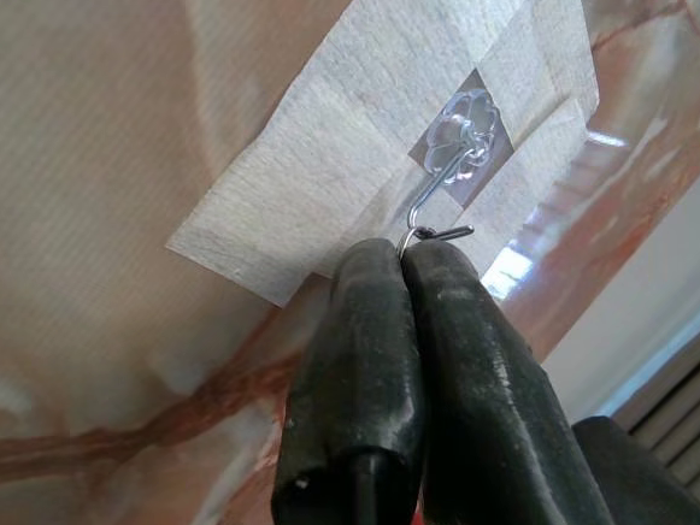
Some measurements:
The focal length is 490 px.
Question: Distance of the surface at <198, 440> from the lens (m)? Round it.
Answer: Along the camera's viewing axis, the surface at <198, 440> is 0.11 m out.

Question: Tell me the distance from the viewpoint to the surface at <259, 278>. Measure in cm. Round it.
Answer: The distance from the camera to the surface at <259, 278> is 10 cm.

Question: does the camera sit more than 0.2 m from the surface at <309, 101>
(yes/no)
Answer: no

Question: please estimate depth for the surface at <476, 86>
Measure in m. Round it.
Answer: The distance between the lens and the surface at <476, 86> is 0.11 m.

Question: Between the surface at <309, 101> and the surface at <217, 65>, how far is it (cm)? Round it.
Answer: A string stretched from the surface at <217, 65> to the surface at <309, 101> would measure 2 cm.

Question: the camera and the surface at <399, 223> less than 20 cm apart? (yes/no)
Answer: yes

